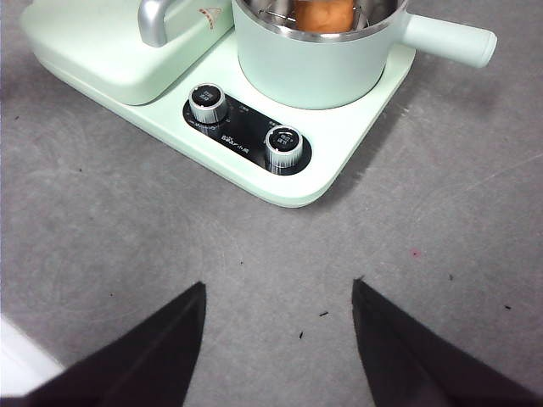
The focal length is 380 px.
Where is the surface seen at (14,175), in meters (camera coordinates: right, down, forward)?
(-0.270, -0.028, 0.394)

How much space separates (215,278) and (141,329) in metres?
0.263

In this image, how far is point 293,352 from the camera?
32.2 centimetres

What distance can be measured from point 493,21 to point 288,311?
1.549ft

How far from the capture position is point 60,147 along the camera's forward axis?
0.410 m

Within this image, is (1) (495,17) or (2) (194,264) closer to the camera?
(2) (194,264)

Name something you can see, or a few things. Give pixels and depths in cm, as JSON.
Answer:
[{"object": "grey counter", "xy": [128, 229], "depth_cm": 36.9}, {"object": "potato", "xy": [322, 14], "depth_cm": 32.6}]

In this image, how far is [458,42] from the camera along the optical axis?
328mm

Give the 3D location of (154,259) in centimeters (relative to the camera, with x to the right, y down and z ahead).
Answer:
(-11.5, 5.3, 35.6)

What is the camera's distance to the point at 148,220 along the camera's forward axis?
0.373 metres

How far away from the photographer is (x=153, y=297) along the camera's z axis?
34.0 centimetres

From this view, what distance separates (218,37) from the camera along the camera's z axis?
1.310ft

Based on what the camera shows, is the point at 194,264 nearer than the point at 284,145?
No

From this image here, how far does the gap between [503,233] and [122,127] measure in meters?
0.409

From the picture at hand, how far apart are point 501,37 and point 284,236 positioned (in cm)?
39.9

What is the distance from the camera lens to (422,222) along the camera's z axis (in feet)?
1.240

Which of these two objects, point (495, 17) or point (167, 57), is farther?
point (495, 17)

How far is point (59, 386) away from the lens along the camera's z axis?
6.9 cm
